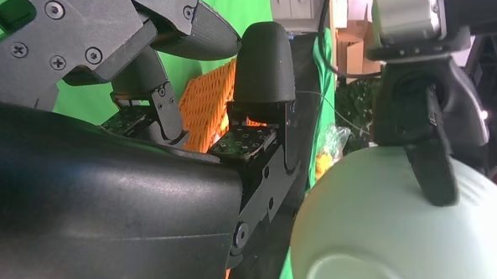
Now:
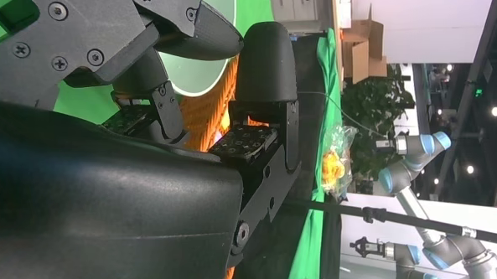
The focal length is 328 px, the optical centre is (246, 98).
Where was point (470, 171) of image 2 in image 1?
hidden
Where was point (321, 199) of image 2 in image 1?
hidden
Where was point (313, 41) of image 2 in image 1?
[310, 41]
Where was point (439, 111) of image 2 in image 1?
hidden
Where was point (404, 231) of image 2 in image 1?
hidden
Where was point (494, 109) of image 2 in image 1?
[483, 112]
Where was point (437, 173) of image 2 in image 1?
hidden
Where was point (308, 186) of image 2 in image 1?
[301, 187]
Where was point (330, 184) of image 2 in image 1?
hidden
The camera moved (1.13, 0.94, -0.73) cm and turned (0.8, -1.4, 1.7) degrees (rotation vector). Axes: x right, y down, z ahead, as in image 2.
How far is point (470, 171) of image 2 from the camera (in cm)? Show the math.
Match in image 1: hidden, so can't triangulate
Estimated depth ≈ 515.6 cm
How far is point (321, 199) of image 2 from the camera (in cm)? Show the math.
Match in image 1: hidden, so can't triangulate
Estimated depth ≈ 107.2 cm
